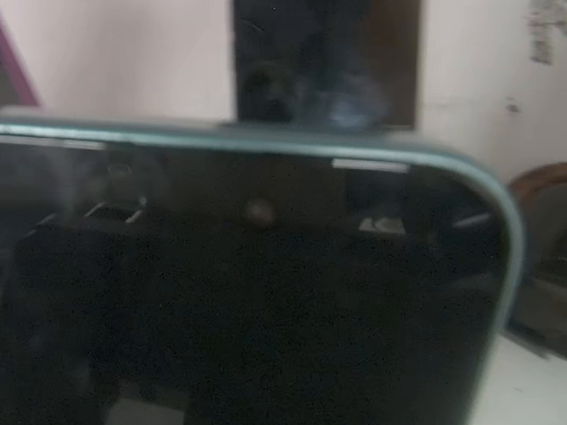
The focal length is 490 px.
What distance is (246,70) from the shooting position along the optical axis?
0.661ft

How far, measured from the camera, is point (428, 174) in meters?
0.056

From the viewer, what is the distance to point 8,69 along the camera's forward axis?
151mm

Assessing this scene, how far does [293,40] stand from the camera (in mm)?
199

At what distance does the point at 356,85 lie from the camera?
20.4 cm

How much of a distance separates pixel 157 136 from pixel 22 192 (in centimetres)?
1.7

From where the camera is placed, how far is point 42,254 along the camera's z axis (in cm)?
5.5

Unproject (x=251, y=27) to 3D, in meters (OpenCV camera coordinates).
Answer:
(-0.014, -0.068, 0.197)

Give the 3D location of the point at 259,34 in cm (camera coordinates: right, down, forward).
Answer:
(-1.1, -6.6, 19.8)

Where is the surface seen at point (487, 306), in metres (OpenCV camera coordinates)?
(0.022, 0.010, 0.060)

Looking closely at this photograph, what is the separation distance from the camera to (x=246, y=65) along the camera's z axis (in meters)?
0.201

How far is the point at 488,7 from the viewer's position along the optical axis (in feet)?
1.062

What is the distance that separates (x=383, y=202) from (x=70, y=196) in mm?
35

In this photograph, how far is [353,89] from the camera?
0.671ft

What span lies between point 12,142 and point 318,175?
0.034 m
